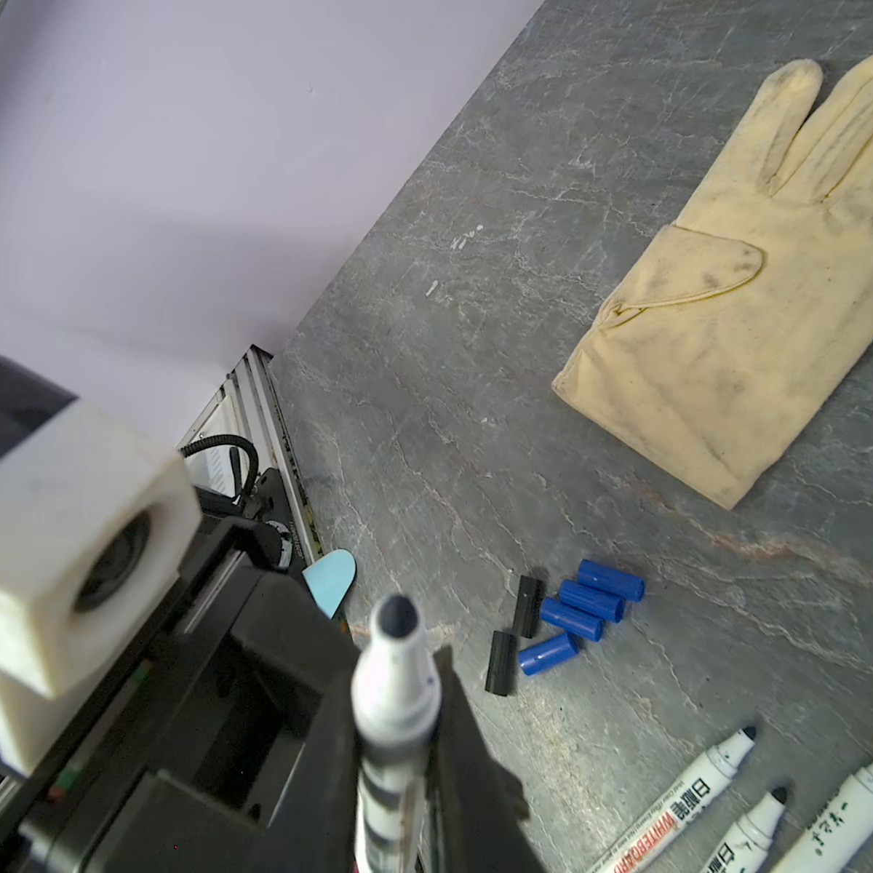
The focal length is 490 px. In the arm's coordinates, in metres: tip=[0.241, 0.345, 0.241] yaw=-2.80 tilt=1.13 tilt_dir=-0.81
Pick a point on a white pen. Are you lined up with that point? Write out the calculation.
White pen: at (393, 674)
Going straight down, the gripper lands at: (683, 701)
Offset right in the image ≈ 0.024 m (as if seen from straight overhead; perspective puts the point's pixel left of the landing spot)
Offset up in the image ≈ 0.002 m
Image right, in the arm's axes = (cos(yaw), sin(yaw)) = (cos(-2.80), sin(-2.80)) = (-0.942, -0.335)
Image up, in the arm's axes = (-sin(yaw), cos(yaw)) = (0.335, -0.942)
Move = offset right × image right + offset up × image up = 0.024 × (-0.942, -0.335) + 0.002 × (0.335, -0.942) = (-0.022, -0.010) m
Target = tip + move = (0.241, 0.345) + (-0.022, -0.010) = (0.219, 0.335) m
Distance to move = √((-0.022)² + (-0.010)²) = 0.024 m
Lined up (within 0.02 m)? 0.024 ≥ 0.02, so no
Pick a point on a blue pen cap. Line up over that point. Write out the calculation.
Blue pen cap: at (602, 577)
Going straight down, the gripper lands at: (683, 701)
Offset right in the image ≈ -0.023 m
Offset up in the image ≈ 0.059 m
Image right, in the arm's axes = (cos(yaw), sin(yaw)) = (cos(-2.80), sin(-2.80)) = (-0.942, -0.335)
Image up, in the arm's axes = (-sin(yaw), cos(yaw)) = (0.335, -0.942)
Move = offset right × image right + offset up × image up = -0.023 × (-0.942, -0.335) + 0.059 × (0.335, -0.942) = (0.041, -0.048) m
Target = tip + move = (0.241, 0.345) + (0.041, -0.048) = (0.282, 0.297) m
Distance to move = √(0.041² + (-0.048)²) = 0.063 m
Already lined up (within 0.02 m)? 0.063 ≥ 0.02, so no
